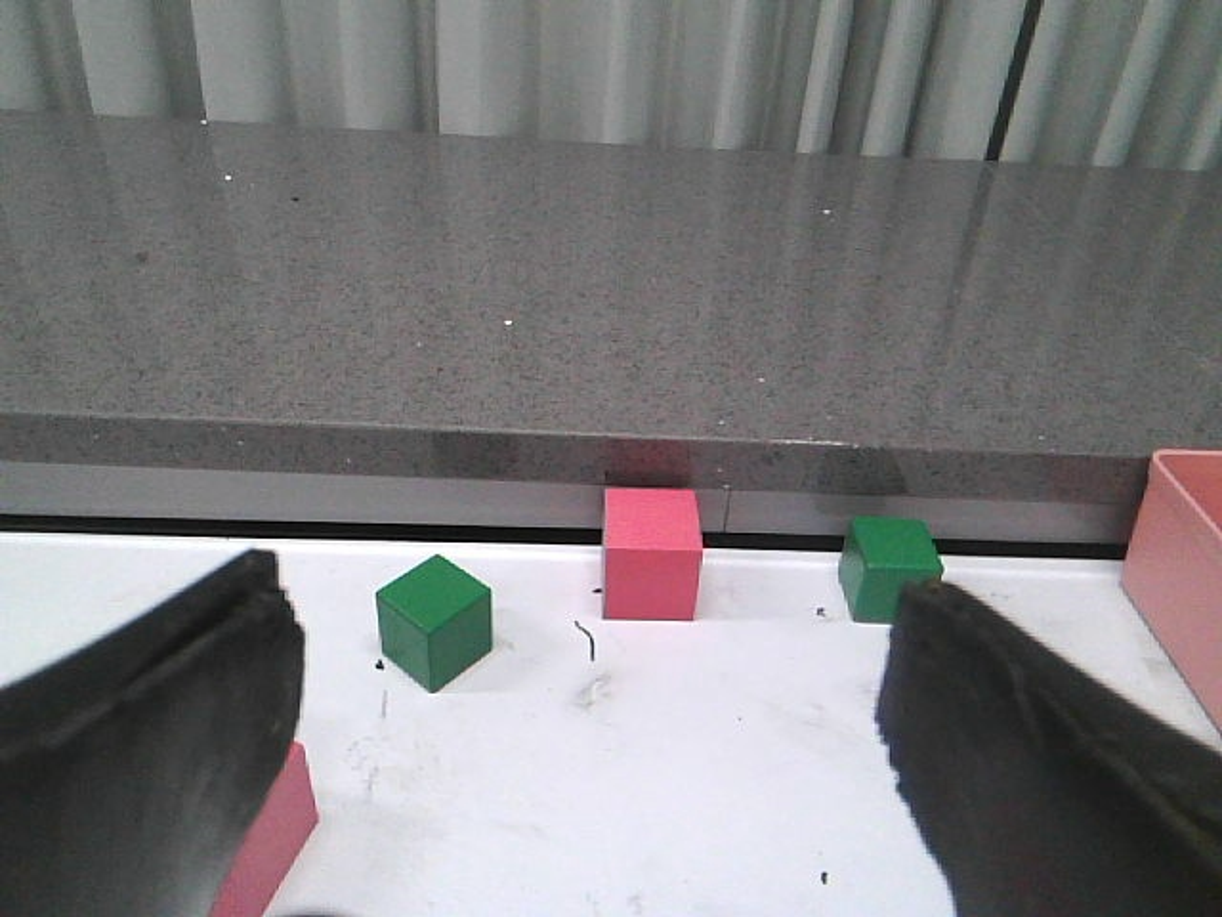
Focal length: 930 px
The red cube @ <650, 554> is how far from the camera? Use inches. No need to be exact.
The red cube @ <650, 554> sits 22 in from the camera.
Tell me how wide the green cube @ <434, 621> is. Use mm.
The estimated width of the green cube @ <434, 621> is 74 mm.
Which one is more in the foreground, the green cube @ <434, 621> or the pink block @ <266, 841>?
Of the green cube @ <434, 621> and the pink block @ <266, 841>, nearest the camera position is the pink block.
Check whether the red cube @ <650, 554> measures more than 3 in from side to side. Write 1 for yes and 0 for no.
0
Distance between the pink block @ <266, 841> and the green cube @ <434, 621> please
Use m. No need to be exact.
From the pink block @ <266, 841> to the green cube @ <434, 621> it is 0.14 m.
